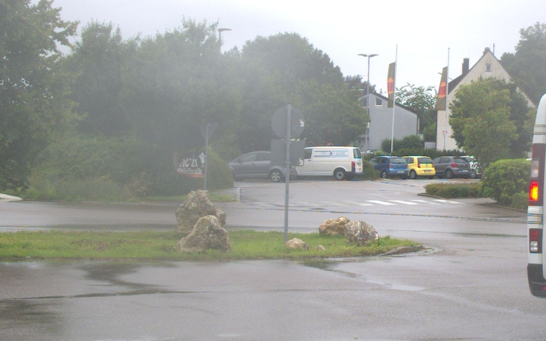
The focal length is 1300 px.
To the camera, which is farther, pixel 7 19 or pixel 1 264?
pixel 7 19

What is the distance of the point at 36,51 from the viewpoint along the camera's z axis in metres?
21.6

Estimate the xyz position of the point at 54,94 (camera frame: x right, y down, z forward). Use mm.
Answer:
(-3696, -1280, 22040)

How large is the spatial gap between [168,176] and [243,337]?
3841 cm

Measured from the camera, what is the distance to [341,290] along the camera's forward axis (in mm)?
13923

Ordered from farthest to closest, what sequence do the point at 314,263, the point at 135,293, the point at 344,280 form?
the point at 314,263 → the point at 344,280 → the point at 135,293

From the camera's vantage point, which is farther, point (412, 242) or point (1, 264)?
point (412, 242)

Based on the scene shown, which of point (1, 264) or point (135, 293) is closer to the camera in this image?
point (135, 293)

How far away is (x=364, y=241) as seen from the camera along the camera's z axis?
67.7 feet

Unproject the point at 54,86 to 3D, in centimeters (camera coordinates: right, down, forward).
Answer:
(-385, -147, 2297)

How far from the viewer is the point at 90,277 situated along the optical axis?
583 inches

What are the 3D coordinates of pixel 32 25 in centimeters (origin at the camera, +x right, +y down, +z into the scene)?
(-394, -237, 2140)

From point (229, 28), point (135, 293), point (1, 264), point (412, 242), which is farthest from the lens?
point (229, 28)

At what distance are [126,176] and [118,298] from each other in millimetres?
36317

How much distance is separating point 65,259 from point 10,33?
5.55 m

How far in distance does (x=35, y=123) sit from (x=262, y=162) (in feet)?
145

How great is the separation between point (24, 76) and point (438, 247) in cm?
760

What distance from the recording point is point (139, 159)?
49902mm

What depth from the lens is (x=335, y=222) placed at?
80.9ft

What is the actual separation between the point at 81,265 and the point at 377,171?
205ft

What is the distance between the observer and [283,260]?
1822cm

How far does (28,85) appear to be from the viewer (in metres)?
22.6

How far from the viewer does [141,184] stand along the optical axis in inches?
1899
